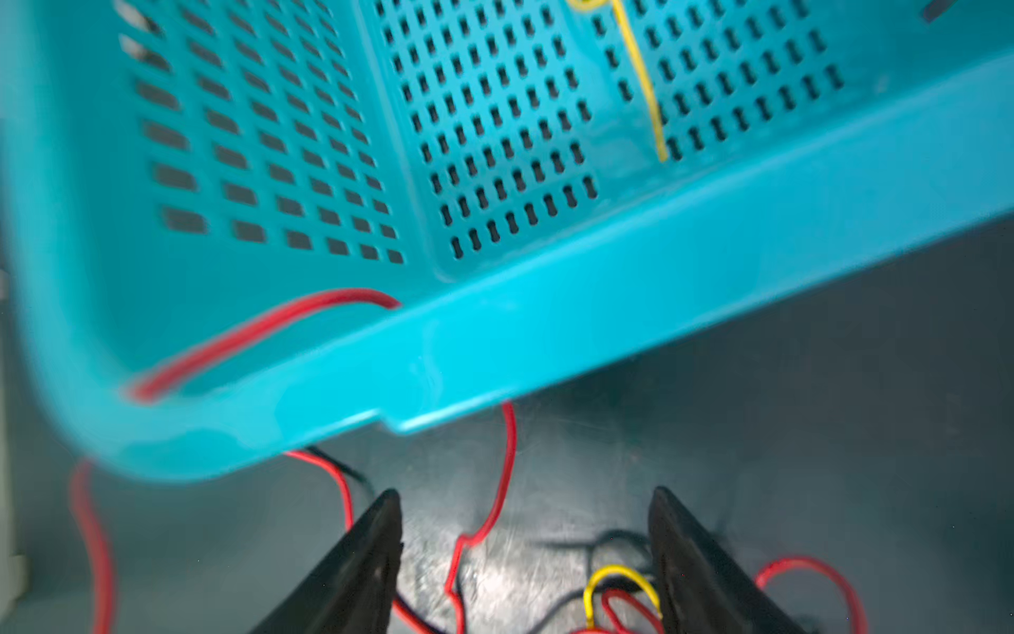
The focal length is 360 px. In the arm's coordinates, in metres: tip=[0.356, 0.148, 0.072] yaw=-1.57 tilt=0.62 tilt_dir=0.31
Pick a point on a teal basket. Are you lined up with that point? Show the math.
Teal basket: pixel (251, 152)
Going straight down, the gripper lands at: (547, 453)
Offset right in the image ≈ -0.072 m
Offset up in the image ≈ 0.091 m
Image right, in the arm's axes = (cos(yaw), sin(yaw)) = (cos(-1.57), sin(-1.57)) = (0.001, -1.000)
Image up, in the arm's axes = (-sin(yaw), cos(yaw)) = (1.000, 0.001)
Move = offset right · image right + offset up · image up = -0.072 · (0.001, -1.000) + 0.091 · (1.000, 0.001) = (0.091, 0.072) m
Target = tip + move = (0.356, 0.148) + (0.091, 0.072) = (0.447, 0.220) m
Length of the move = √(0.091² + 0.072²) = 0.116 m
Lined up (within 0.02 m)? 0.116 ≥ 0.02, so no
